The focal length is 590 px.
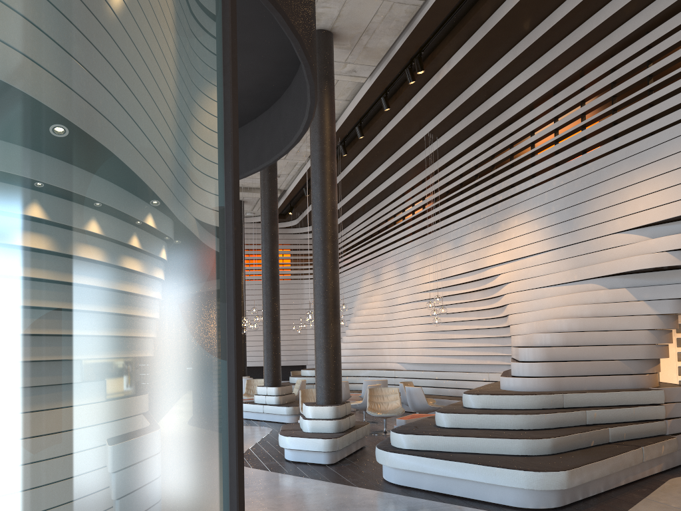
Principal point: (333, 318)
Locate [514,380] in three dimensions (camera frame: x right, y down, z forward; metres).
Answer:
(2.21, 0.76, 7.18)

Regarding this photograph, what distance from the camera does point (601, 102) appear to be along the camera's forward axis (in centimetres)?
787

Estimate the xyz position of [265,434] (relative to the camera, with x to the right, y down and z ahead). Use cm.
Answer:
(-119, 202, 1025)

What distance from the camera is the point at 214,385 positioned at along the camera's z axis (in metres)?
1.30

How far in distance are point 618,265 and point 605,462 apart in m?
2.88

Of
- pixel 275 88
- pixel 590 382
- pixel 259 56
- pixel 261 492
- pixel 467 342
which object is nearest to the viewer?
pixel 259 56

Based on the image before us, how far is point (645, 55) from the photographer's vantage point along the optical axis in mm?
7105

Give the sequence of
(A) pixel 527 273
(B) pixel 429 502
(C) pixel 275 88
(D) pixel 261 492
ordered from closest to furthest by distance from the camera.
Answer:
(C) pixel 275 88 < (B) pixel 429 502 < (D) pixel 261 492 < (A) pixel 527 273

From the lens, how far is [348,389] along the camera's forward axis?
1286cm

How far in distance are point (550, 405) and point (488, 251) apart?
4437 millimetres

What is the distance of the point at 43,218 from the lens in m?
1.02

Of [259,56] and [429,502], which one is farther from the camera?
[429,502]

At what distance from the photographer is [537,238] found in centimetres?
913

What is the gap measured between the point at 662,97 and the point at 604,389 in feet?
11.5

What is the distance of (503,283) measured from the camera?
1012 centimetres

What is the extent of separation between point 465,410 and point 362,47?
18.6 feet

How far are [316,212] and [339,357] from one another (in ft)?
6.74

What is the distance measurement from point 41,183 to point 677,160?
7296 mm

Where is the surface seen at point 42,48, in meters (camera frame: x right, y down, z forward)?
(-0.51, -0.47, 1.03)

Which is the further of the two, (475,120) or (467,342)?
(467,342)

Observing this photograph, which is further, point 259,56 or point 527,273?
point 527,273

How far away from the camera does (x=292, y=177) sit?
1599cm

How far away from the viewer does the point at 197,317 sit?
1.26 meters
